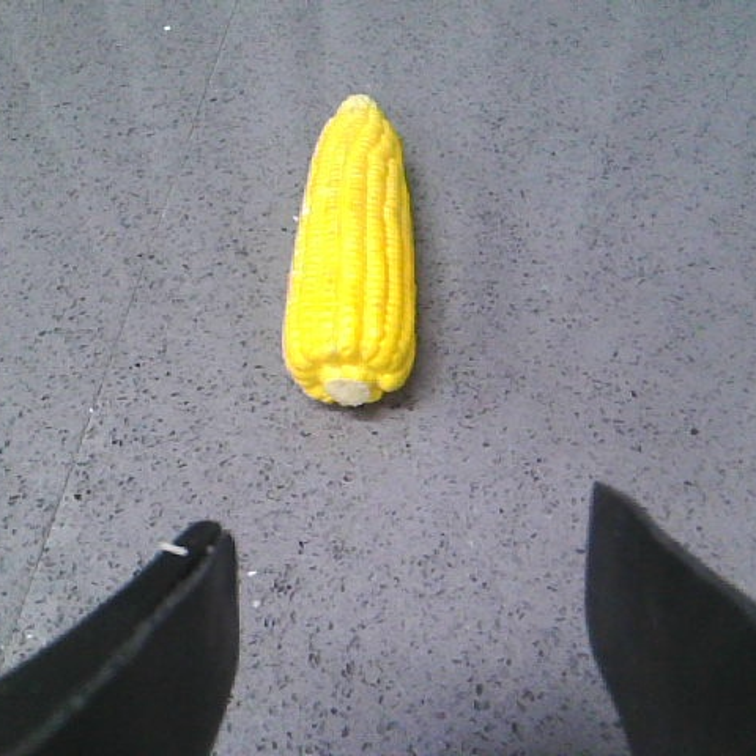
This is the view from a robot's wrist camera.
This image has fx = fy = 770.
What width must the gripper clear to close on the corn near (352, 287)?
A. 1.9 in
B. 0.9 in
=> A. 1.9 in
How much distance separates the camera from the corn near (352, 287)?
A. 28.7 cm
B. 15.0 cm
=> A. 28.7 cm
